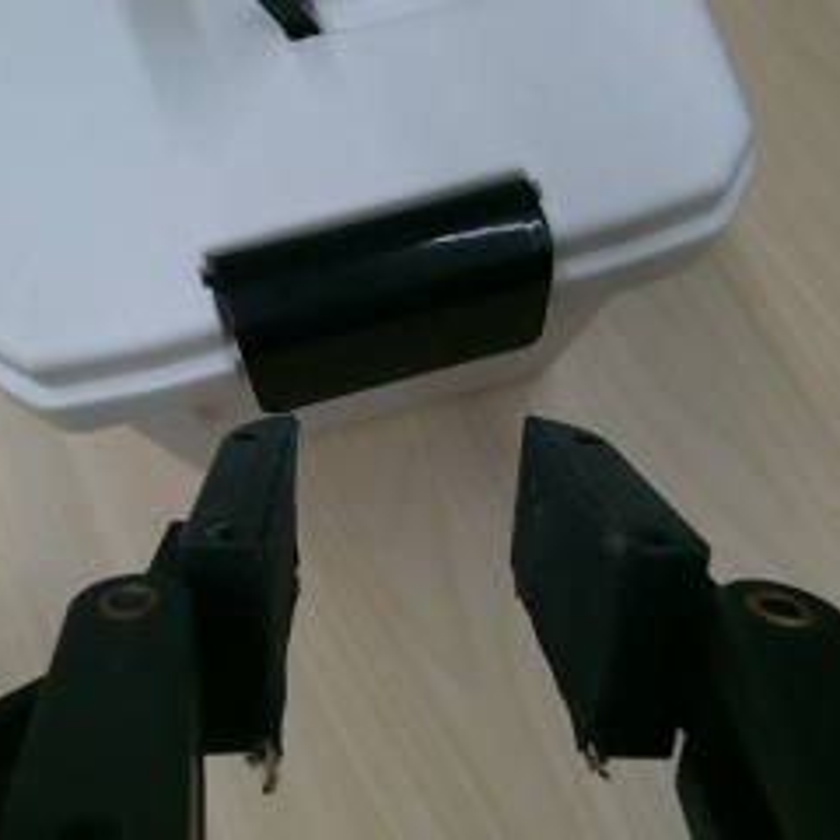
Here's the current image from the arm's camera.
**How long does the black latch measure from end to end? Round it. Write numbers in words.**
Seven centimetres.

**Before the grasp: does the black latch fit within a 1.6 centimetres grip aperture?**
No.

